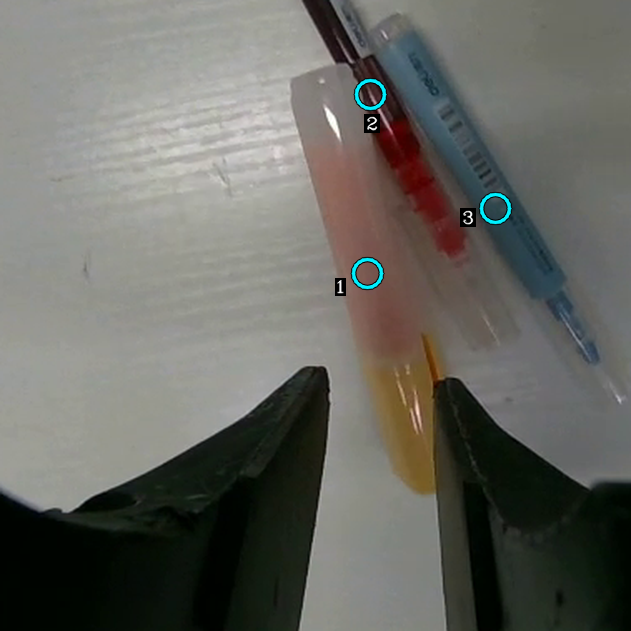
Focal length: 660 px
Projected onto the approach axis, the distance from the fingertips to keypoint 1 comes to 3.6 cm.
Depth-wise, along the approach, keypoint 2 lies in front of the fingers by 6.6 cm.
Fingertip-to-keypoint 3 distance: 5.9 cm.
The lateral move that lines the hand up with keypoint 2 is 0.3 cm left.
